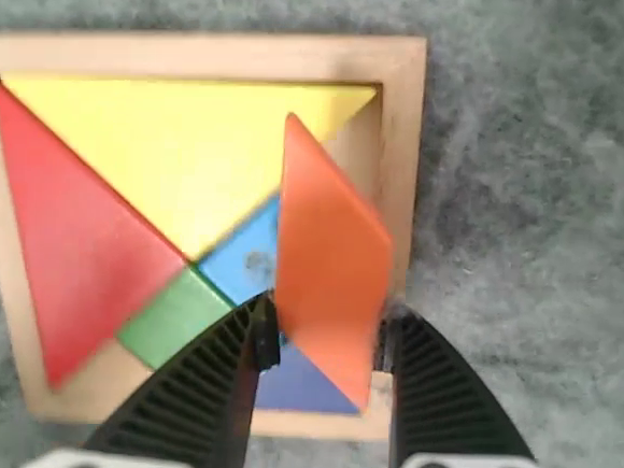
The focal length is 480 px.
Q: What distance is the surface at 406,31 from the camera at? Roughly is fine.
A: Roughly 12 centimetres.
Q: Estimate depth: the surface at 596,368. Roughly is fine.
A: Roughly 15 centimetres.
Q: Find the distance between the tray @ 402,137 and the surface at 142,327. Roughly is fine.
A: Roughly 10 centimetres.
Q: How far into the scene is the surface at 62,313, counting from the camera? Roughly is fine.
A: Roughly 16 centimetres.
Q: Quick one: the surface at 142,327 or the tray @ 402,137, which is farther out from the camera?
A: The surface at 142,327.
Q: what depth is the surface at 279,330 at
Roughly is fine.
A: Roughly 12 centimetres.
